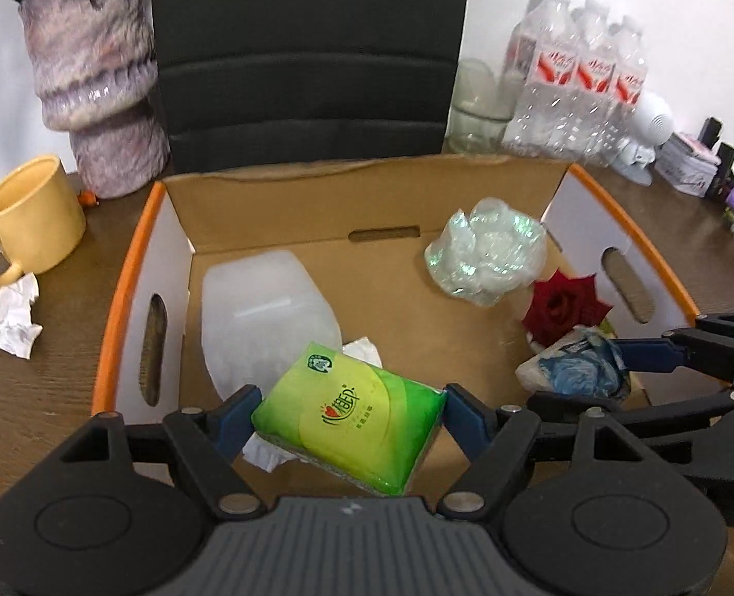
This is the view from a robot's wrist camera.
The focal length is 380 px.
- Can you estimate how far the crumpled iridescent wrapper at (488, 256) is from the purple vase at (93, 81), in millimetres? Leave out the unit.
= 349
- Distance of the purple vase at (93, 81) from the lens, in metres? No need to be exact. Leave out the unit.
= 0.23
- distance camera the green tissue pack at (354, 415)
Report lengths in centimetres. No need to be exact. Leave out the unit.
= 13
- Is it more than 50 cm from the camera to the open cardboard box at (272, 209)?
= no
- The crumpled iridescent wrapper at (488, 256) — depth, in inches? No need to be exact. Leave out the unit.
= 9
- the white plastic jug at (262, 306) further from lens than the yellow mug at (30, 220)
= no
